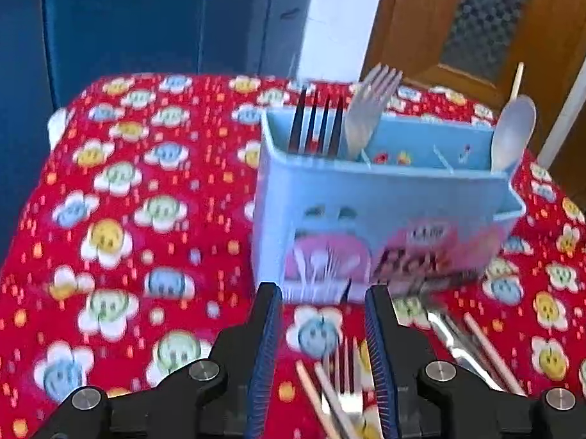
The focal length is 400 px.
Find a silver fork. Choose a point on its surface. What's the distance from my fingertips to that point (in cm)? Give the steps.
Where the fingertips would meet: at (326, 296), depth ≈ 13.1 cm
Silver fork: at (383, 79), depth ≈ 23.2 cm
Forward = object depth − fingertip depth = 23.2 − 13.1 = 10.1 cm
Right of the fingertips ≈ 3.5 cm
Down from the fingertips ≈ -10.4 cm
Distance = √(forward² + right² + down²) = √(10.1² + 3.5² + (-10.4)²) = 14.9 cm
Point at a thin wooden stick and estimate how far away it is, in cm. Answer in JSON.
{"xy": [490, 351], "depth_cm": 23.7}
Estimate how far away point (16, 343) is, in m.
0.174
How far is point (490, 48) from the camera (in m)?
1.412
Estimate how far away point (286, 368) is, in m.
0.215
